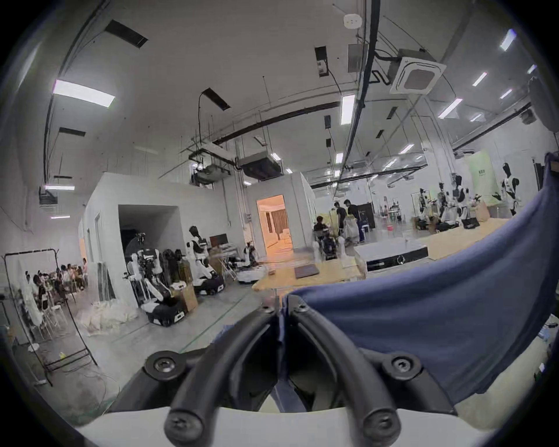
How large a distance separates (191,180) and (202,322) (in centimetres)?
484.1

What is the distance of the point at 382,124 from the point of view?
6.29 m

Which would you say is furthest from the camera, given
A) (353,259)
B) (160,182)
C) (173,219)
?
(173,219)

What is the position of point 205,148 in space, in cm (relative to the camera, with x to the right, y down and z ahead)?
(-177.1, -181.2, 345.0)

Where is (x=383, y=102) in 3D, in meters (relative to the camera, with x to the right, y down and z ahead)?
(4.137, -4.828, 4.567)

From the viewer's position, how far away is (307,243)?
6095mm

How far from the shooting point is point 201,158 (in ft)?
15.30

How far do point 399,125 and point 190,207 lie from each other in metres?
8.12

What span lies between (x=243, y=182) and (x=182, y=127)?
10.644ft

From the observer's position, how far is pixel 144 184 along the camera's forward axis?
10.386ft

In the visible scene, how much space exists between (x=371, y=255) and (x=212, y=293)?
124.64 inches

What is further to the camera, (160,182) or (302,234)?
(302,234)

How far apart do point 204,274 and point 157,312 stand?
59.74 inches

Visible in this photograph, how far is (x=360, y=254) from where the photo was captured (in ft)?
4.36

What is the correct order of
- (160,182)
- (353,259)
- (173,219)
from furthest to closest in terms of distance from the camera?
(173,219) > (160,182) > (353,259)

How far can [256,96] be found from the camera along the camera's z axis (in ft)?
13.50

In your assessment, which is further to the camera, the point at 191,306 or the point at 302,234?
the point at 302,234

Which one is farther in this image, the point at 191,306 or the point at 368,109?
the point at 368,109

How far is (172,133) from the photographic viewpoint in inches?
184.76

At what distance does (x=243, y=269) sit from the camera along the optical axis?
3777mm

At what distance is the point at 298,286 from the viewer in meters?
1.30

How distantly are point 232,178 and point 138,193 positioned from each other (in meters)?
3.59

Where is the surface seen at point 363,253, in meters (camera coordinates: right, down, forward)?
(0.746, 0.258, 1.342)
